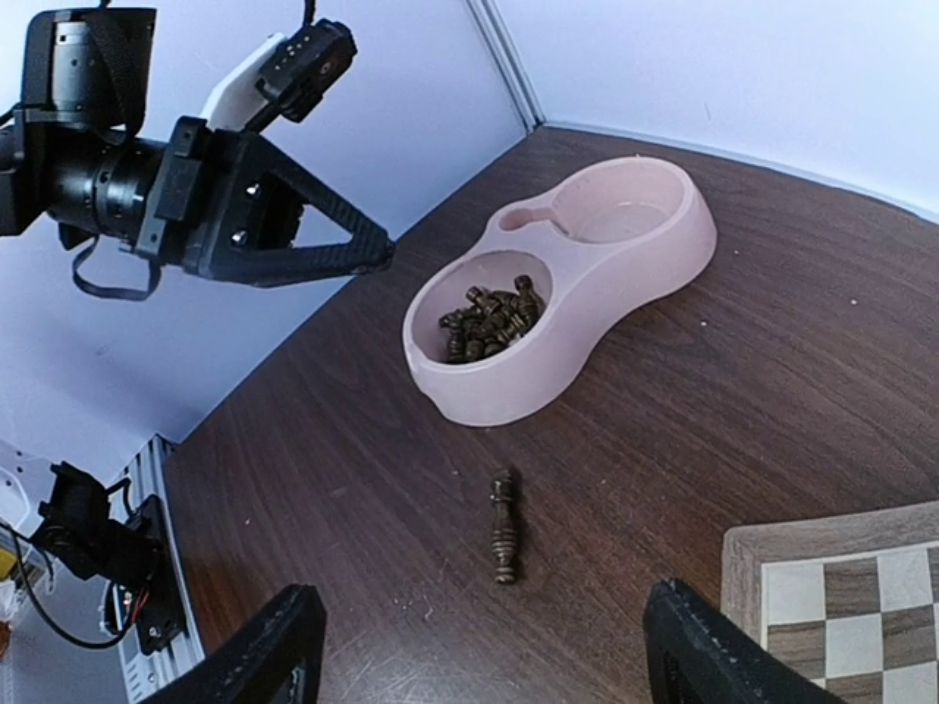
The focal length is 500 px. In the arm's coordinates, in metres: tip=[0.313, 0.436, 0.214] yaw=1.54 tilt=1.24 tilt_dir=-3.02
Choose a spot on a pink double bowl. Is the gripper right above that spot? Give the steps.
Pink double bowl: at (637, 198)
Going straight down, the gripper lands at: (632, 684)
Offset right in the image ~ 0.094 m
Offset up in the image ~ 0.394 m
Image right, in the arm's axes = (cos(yaw), sin(yaw)) = (cos(1.54), sin(1.54)) = (0.031, 1.000)
Image up, in the arm's axes = (-sin(yaw), cos(yaw)) = (-1.000, 0.031)
Move = offset right * image right + offset up * image up = 0.094 * (0.031, 1.000) + 0.394 * (-1.000, 0.031) = (-0.391, 0.106) m
New position = tip + move = (0.313, 0.436) + (-0.391, 0.106) = (-0.078, 0.542) m
Length of the move = sqrt((-0.391)**2 + 0.106**2) = 0.405 m
Lined up (within 0.02 m)? 0.405 >= 0.02, so no
